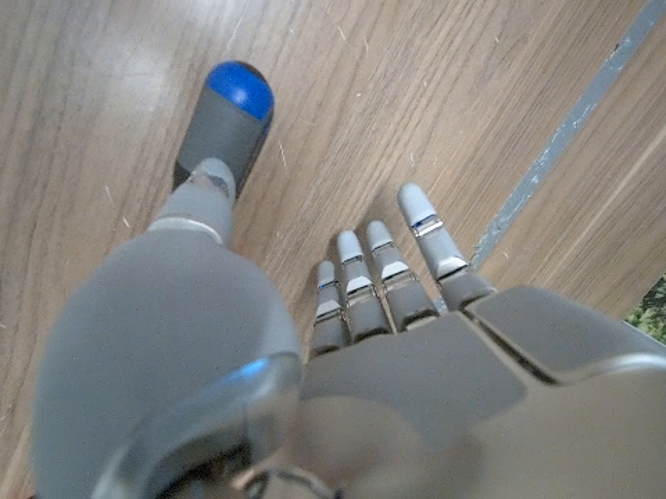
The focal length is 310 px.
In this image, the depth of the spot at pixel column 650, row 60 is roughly 242 mm.
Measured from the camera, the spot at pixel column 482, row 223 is 254 mm away.
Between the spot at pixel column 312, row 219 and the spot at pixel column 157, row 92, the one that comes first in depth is the spot at pixel column 157, row 92.
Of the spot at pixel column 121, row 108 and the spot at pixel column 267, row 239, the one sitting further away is the spot at pixel column 267, row 239.
